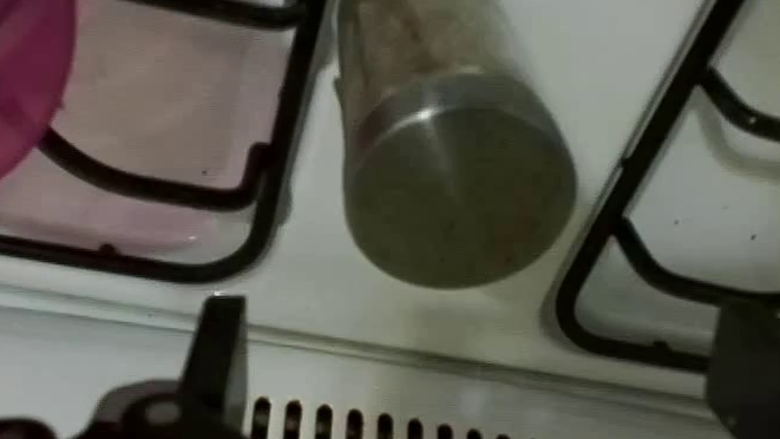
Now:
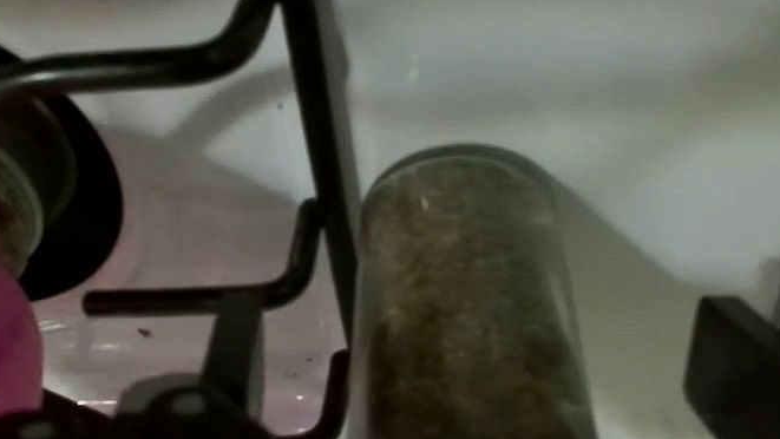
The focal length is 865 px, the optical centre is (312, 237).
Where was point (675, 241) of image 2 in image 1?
[558, 100]
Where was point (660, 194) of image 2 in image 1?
[562, 51]
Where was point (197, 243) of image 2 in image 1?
[153, 17]
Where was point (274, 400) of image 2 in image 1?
[154, 211]
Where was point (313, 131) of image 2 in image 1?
out of view
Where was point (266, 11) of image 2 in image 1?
out of view
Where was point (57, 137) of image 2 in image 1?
out of view
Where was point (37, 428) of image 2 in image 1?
on the gripper
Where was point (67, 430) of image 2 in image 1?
on the gripper
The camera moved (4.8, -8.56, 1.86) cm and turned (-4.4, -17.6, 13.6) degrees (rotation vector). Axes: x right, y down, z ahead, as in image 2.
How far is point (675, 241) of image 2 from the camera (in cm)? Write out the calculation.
In image 1: (558, 100)
Lens distortion: small
With the camera's turn undone = (558, 100) rotated by (4.4, 17.6, -13.6) degrees = (832, -93)
Parallax in y = -93 - 241 = -334 px
Pixels from centre = -93 - 237 = -330 px
Depth = (focal length * move down - pixels from centre * move ahead) / parallax = (865 * (-8.56) - (-330) * 1.86) / (-334) = (-7404.4 - (-613.8)) / (-334) = -6790.6 / (-334) = 20.3 cm
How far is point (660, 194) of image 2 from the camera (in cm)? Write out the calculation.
In image 1: (562, 51)
Lens distortion: small
With the camera's turn undone = (562, 51) rotated by (4.4, 17.6, -13.6) degrees = (825, -151)
Parallax in y = -151 - 194 = -345 px
Pixels from centre = -151 - 237 = -388 px
Depth = (focal length * move down - pixels from centre * move ahead) / parallax = (865 * (-8.56) - (-388) * 1.86) / (-345) = (-7404.4 - (-721.68)) / (-345) = -6682.72 / (-345) = 19.4 cm
